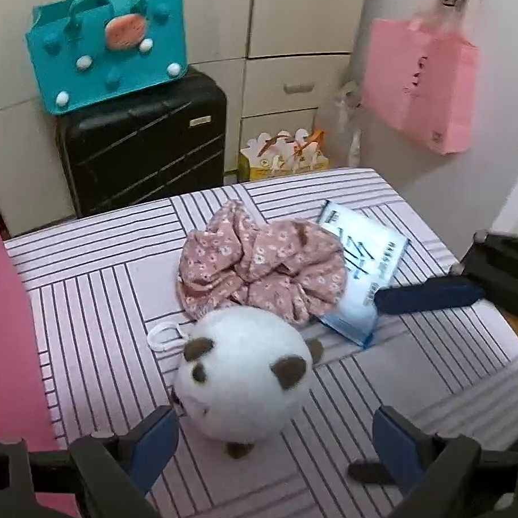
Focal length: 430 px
Sweeping upward from the bottom border of the picture, would the round white plush be reached before the blue-white tissue packet @ x=360, y=266?
Answer: yes
Name the side of the round white plush where the blue-white tissue packet @ x=360, y=266 is, left or right.
Answer: right
Cropping away the half of the image without the blue-white tissue packet @ x=360, y=266, which half would be kept, right or left?
Answer: right
Towing the round white plush and the blue-white tissue packet @ x=360, y=266 away from the lens together, is the round white plush the trailing one?
Answer: yes
If this picture were projected onto a screen, which side would the pink bag @ x=423, y=92 be on for the audience in front: right or left?
Answer: right
